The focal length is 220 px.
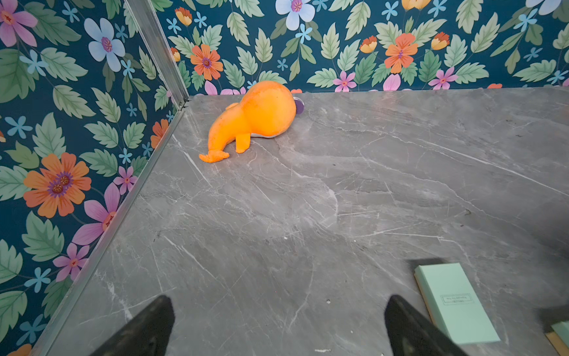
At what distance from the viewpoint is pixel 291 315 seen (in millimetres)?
284

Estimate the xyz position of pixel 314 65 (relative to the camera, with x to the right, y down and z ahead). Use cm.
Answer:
(7.5, -26.4, 56.0)

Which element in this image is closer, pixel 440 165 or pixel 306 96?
pixel 440 165

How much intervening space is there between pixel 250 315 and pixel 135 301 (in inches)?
6.54

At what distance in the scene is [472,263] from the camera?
30.6 cm

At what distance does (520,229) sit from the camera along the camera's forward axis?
0.331 m

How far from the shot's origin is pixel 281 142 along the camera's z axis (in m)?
0.482

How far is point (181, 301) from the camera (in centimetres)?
30.2

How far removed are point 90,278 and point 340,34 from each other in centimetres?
64.2

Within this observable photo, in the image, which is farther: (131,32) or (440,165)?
(131,32)

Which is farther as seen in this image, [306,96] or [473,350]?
[306,96]

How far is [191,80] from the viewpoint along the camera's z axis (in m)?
0.634

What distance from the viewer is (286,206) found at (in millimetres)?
384

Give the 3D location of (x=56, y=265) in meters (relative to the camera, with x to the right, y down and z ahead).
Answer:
(-0.372, 0.134, 0.354)

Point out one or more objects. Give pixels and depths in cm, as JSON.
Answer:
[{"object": "orange plush toy", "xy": [254, 120], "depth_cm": 44.4}]

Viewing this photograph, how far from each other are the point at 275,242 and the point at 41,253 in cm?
36.0

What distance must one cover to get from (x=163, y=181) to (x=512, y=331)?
0.564m

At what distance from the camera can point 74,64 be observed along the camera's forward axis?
1.269 ft
